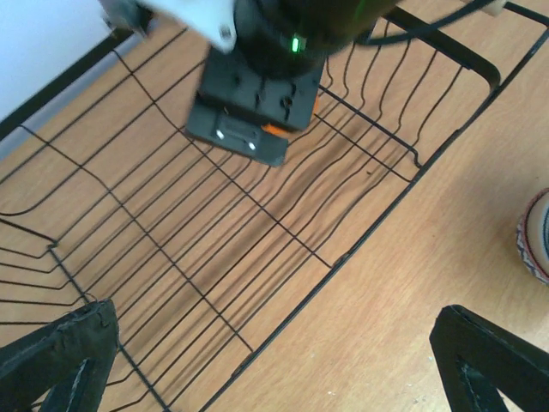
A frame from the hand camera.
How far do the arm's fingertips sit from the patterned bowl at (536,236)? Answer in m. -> 0.315 meters
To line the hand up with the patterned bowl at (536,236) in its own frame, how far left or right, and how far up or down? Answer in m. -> right: 0.236 meters, then down: 0.086 meters
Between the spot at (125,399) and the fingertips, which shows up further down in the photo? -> the spot at (125,399)
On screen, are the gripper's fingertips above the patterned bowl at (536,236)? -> no
